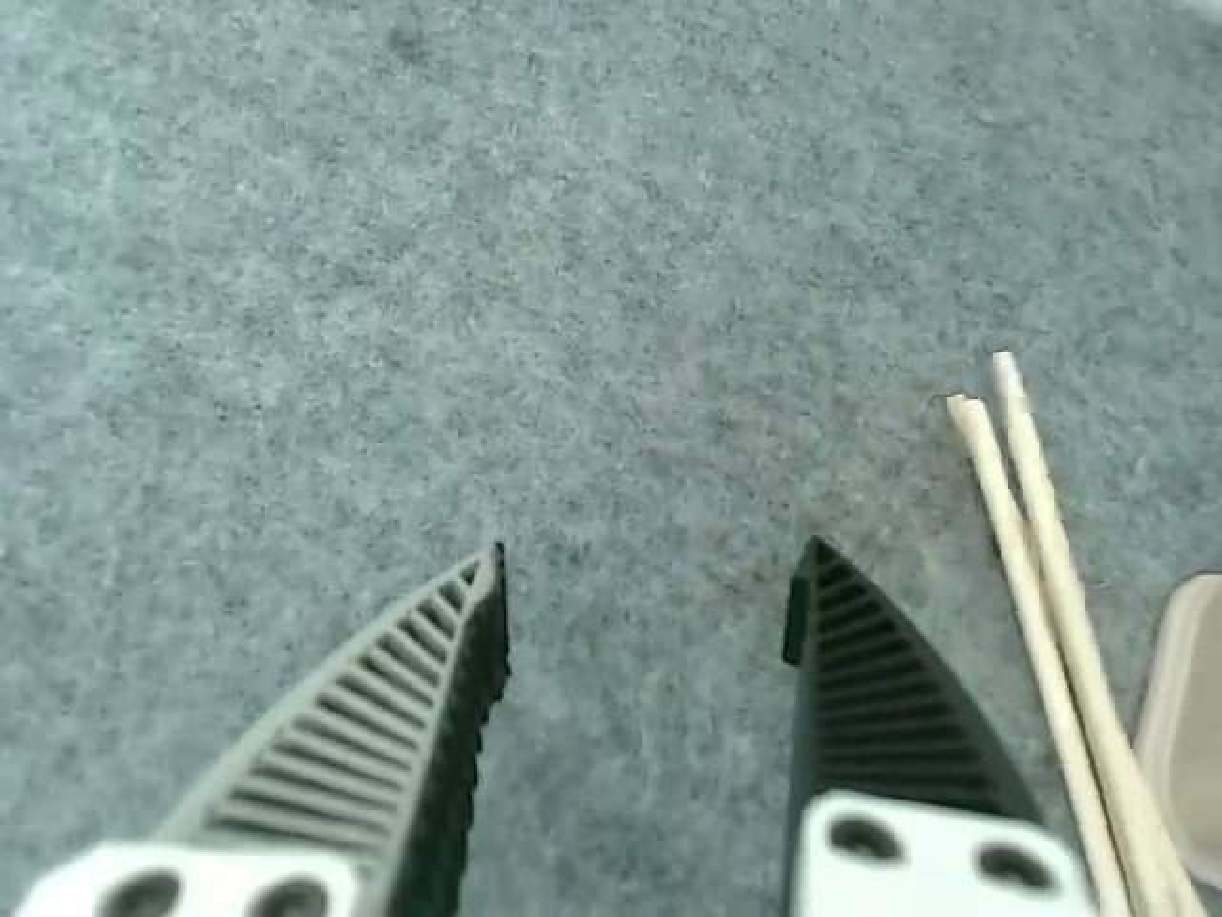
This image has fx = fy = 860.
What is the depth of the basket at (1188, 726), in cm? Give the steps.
Real size ≈ 5.6 cm
Edges: (1178, 589), (1178, 847)
Size in pixels = 847 − 589 = 258 px
Distance from the camera = focal length × real size / size in pixels = 860 × 5.6 / 258 = 18.7 cm
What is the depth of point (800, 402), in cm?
19.0
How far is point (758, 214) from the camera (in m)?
0.203
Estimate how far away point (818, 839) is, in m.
0.073
